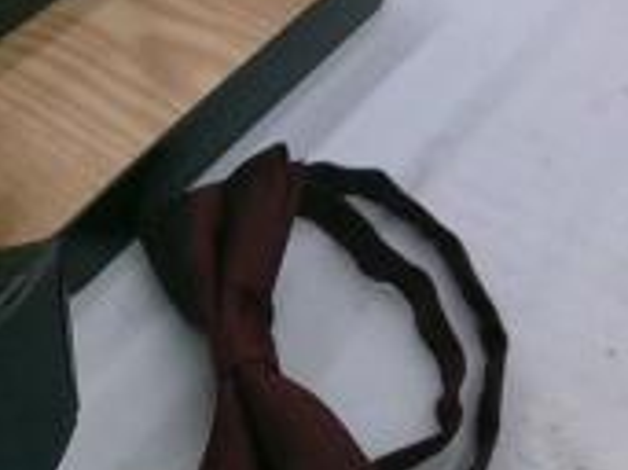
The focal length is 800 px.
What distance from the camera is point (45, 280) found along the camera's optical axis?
0.090 m

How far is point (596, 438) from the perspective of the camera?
0.215 meters

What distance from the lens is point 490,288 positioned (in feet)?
0.793

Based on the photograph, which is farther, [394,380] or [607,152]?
[607,152]

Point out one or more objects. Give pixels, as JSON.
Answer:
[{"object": "dark red bow tie", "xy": [288, 413]}]

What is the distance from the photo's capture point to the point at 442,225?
23.8cm

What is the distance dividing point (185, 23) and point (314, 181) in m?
0.092

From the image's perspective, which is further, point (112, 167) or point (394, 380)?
point (112, 167)

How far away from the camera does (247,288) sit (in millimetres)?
209

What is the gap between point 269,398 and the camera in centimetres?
18.8

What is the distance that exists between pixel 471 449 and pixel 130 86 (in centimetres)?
16.5

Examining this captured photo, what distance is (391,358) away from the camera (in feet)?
0.746

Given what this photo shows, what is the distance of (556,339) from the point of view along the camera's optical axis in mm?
233

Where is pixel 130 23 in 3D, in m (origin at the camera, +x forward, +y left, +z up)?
(0.295, 0.068, 0.078)

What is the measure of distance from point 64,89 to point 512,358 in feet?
0.567

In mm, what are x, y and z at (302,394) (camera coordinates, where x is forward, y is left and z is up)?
(189, 3, -38)

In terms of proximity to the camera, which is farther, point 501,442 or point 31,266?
point 501,442

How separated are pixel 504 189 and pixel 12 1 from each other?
18.6 cm
